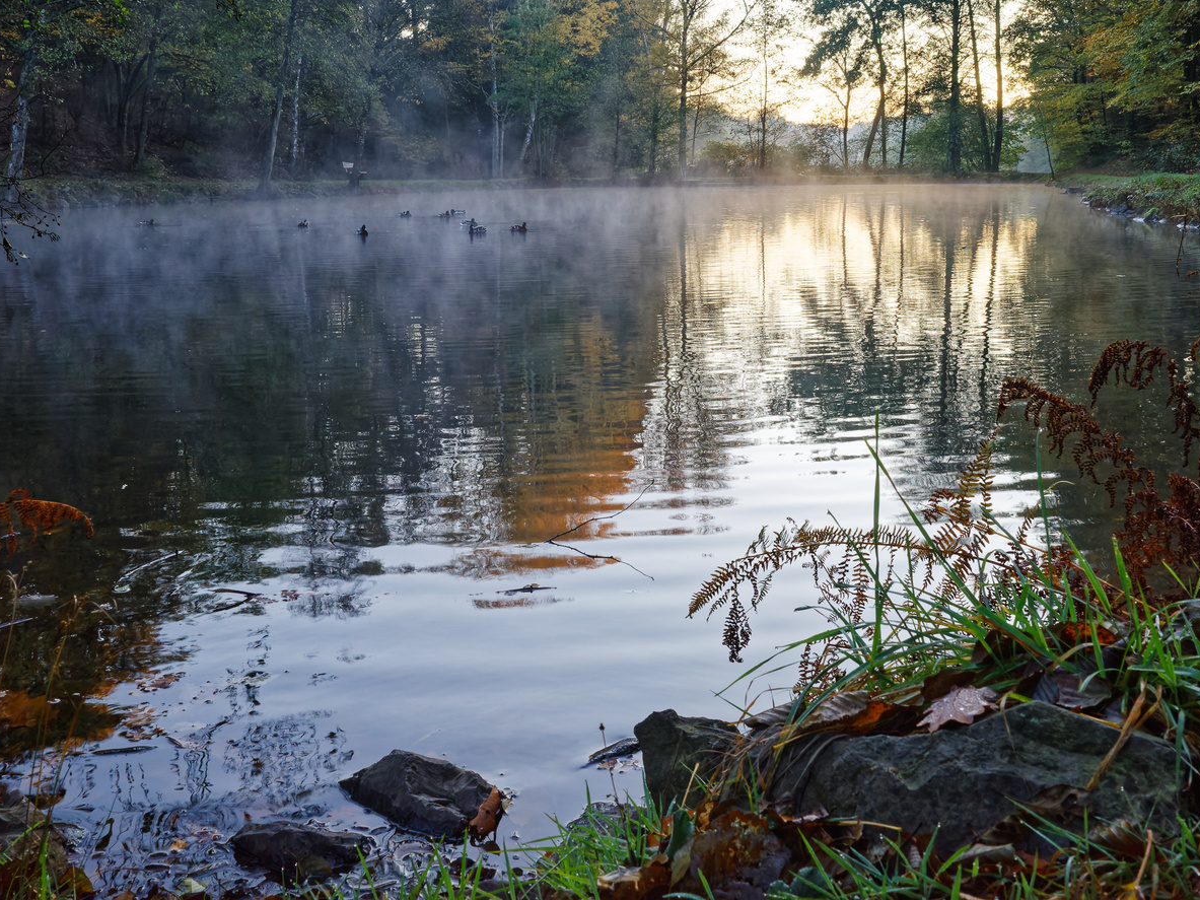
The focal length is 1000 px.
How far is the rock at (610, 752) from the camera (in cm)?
344.9
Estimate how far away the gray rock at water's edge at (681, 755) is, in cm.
277.7
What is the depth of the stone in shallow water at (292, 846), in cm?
295.1
